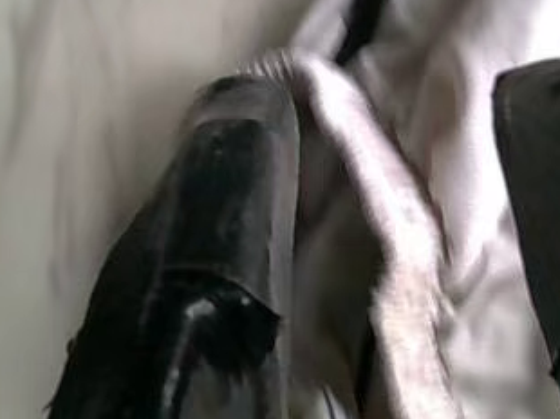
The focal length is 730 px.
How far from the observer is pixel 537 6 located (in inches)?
8.64

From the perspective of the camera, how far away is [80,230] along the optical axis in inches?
10.67

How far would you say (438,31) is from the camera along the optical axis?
9.95 inches

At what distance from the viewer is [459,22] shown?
0.229 m

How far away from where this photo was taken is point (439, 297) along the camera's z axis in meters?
0.202

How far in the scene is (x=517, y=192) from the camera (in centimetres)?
9.2

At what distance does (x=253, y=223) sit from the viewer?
2.62 inches

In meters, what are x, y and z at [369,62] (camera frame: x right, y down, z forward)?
(0.032, -0.054, 0.260)

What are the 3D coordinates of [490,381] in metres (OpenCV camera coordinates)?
(0.055, 0.045, 0.191)

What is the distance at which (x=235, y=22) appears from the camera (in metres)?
0.292

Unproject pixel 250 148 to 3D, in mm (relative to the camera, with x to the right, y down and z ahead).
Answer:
(-3, -6, 73)

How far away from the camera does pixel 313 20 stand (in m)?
0.276
